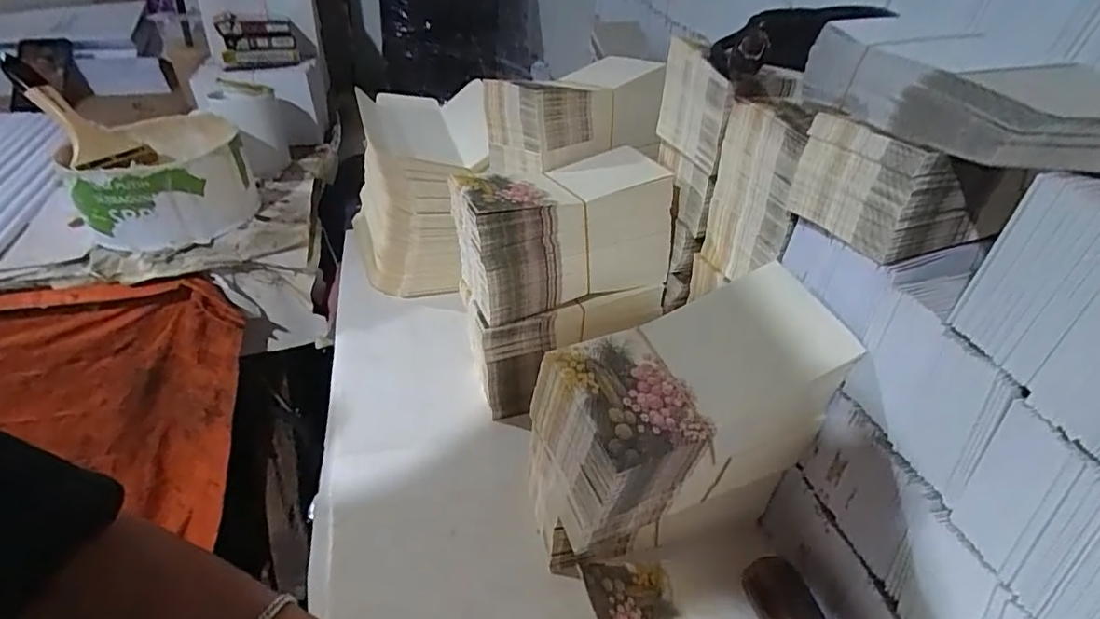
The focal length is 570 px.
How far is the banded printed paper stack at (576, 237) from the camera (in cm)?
48.0
